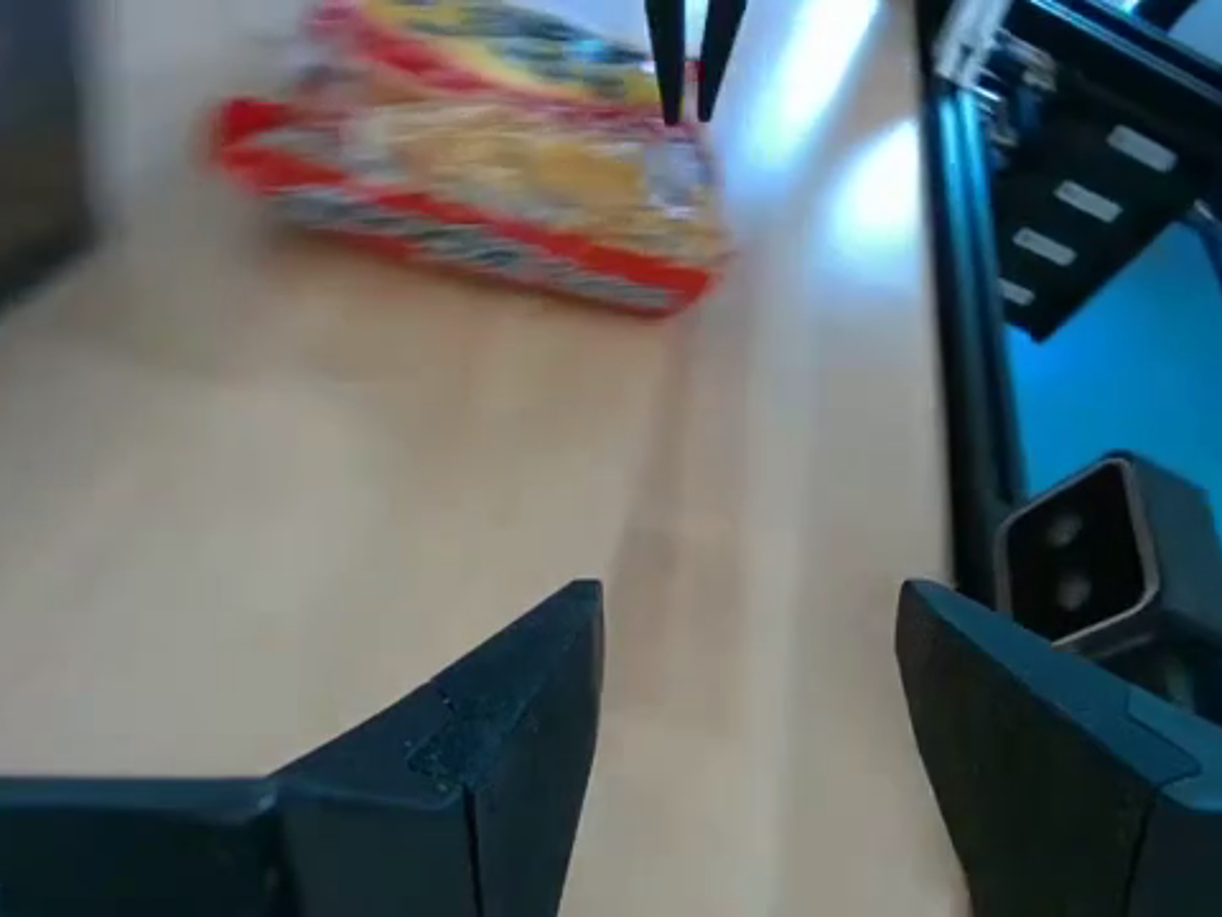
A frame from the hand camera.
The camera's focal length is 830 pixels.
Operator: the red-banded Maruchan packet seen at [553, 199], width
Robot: approximately 4.8 cm
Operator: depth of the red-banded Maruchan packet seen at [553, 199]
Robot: approximately 21.8 cm
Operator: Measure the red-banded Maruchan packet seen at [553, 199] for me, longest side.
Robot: approximately 13.1 cm
